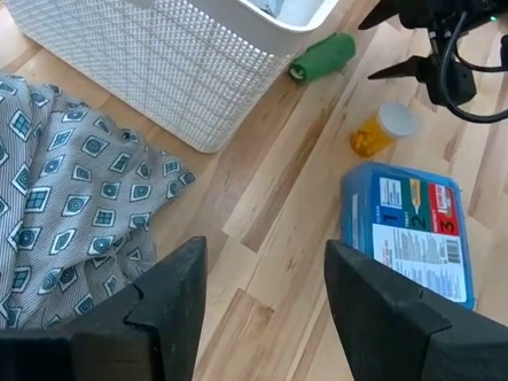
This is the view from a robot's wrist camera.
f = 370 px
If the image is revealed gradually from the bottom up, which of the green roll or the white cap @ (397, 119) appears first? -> The white cap
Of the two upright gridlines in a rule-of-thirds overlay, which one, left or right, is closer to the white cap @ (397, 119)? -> Right
